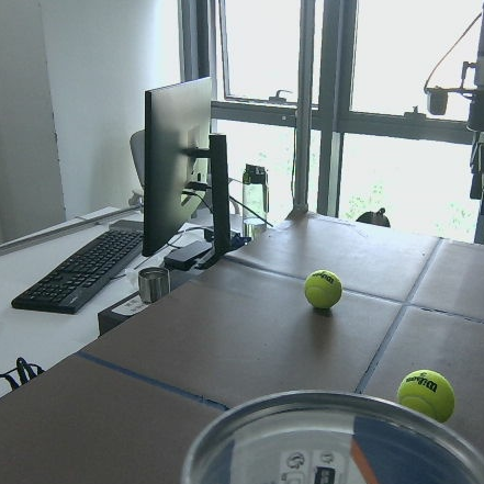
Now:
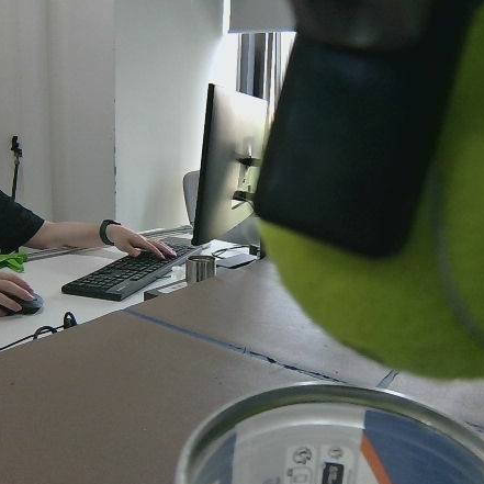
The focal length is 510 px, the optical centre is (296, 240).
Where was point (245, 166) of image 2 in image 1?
[192, 158]
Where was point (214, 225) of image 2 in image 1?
[164, 226]
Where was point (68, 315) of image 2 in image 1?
[20, 360]
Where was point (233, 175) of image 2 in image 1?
[180, 168]
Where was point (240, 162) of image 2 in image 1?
[187, 155]
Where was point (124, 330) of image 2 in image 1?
[80, 385]
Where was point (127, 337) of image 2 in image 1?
[84, 394]
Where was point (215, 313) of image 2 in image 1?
[172, 349]
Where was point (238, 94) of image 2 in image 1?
[180, 90]
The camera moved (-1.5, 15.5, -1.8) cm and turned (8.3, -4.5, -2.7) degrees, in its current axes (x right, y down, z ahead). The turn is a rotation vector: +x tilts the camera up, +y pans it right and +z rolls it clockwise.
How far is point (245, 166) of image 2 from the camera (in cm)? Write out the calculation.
Same point in image 1: (192, 158)
Lens distortion: small
With the camera's turn undone = (192, 158) rotated by (-8.3, 4.5, 2.7) degrees = (236, 229)
Parallax in y = 229 − 166 = 63 px
Pixels from centre = 229 − 240 = -11 px
Depth = (focal length × move down − pixels from centre × move ahead) / parallax = (510 × 15.5 − (-11) × (-1.8)) / 63 = (7905 − 19.8) / 63 = 7885.2 / 63 = 125.2 cm
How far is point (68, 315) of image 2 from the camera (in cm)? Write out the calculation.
Same point in image 1: (20, 360)
Lens distortion: small
With the camera's turn undone = (20, 360) rotated by (-8.3, 4.5, 2.7) degrees = (52, 422)
Parallax in y = 422 − 315 = 107 px
Pixels from centre = 422 − 240 = 182 px
Depth = (focal length × move down − pixels from centre × move ahead) / parallax = (510 × 15.5 − 182 × (-1.8)) / 107 = (7905 − (-327.6)) / 107 = 8232.6 / 107 = 76.9 cm
